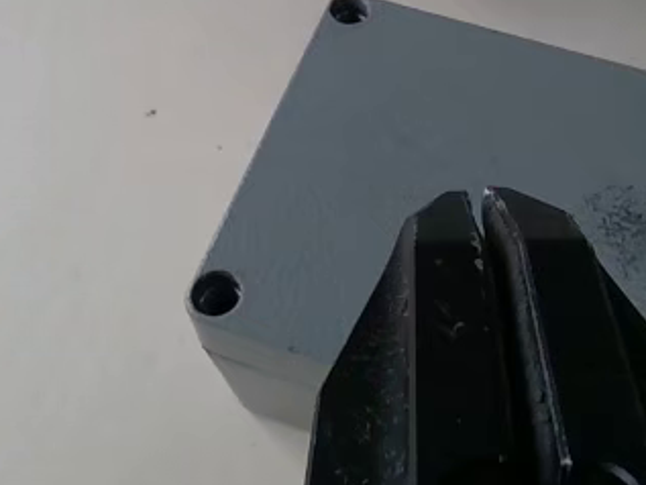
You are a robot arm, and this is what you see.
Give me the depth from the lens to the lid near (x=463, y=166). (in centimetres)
about 13.4cm
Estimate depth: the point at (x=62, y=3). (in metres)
about 0.234m
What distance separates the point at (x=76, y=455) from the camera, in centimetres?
about 17.9cm
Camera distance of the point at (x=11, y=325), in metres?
about 0.193m
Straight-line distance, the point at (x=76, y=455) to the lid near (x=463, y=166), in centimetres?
about 10.5cm
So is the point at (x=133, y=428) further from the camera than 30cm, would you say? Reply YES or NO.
NO
